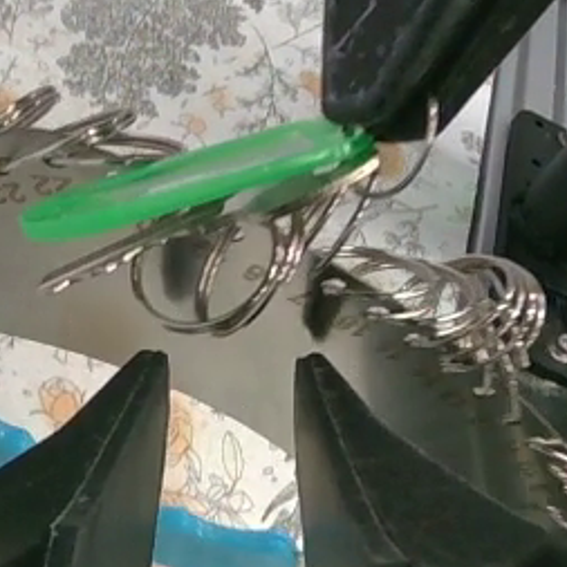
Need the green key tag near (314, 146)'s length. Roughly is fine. 5 centimeters
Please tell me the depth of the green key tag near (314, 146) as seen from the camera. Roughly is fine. 11 centimeters
